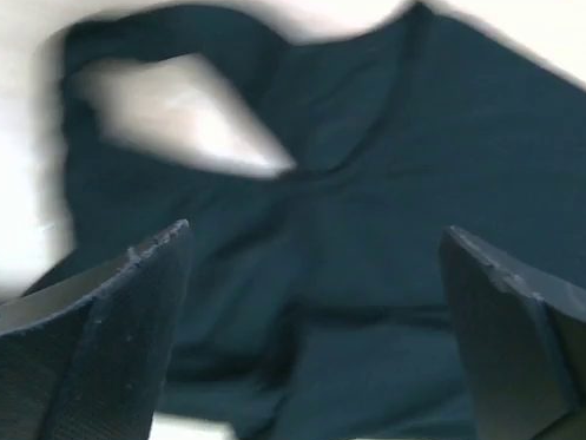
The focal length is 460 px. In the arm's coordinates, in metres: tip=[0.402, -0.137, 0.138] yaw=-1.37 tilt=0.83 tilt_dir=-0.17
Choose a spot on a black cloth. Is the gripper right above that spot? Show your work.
Black cloth: pixel (417, 126)
Where the gripper would land: (241, 183)
Gap right in the image ≈ 0.111 m
Gap up in the image ≈ 0.032 m
Image right, in the arm's axes = (cos(yaw), sin(yaw)) = (cos(-1.37), sin(-1.37)) = (0.199, -0.980)
Image up, in the arm's axes = (-sin(yaw), cos(yaw)) = (0.980, 0.199)
Move = gap right * image right + gap up * image up = 0.111 * (0.199, -0.980) + 0.032 * (0.980, 0.199) = (0.053, -0.102) m
New position = tip + move = (0.402, -0.137) + (0.053, -0.102) = (0.455, -0.239) m
Length of the move = sqrt(0.053^2 + (-0.102)^2) = 0.115 m
Lined up (within 0.02 m)? 0.115 >= 0.02, so no
